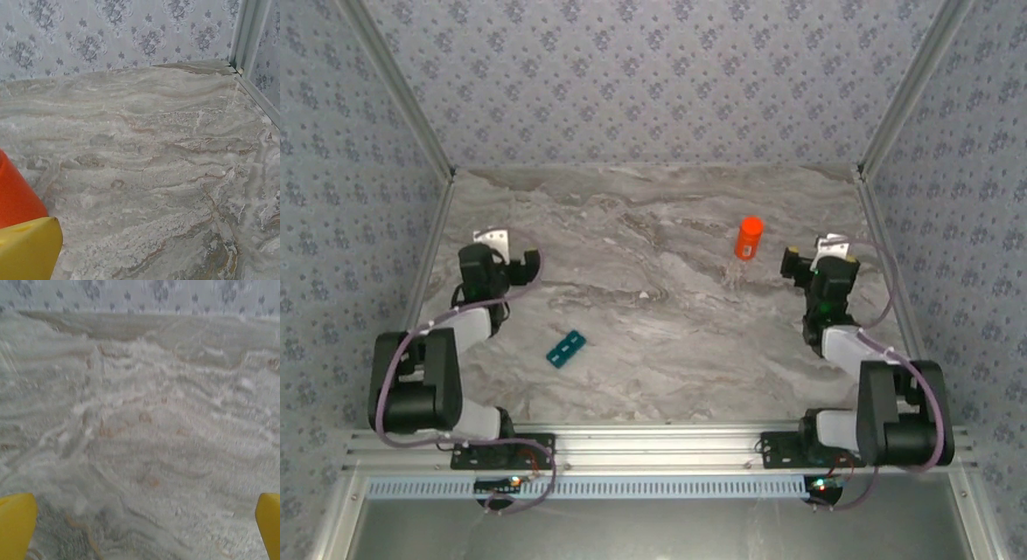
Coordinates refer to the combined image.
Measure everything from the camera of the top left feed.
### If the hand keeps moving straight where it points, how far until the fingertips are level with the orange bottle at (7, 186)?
approximately 67 millimeters

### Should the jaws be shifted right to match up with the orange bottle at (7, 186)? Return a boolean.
false

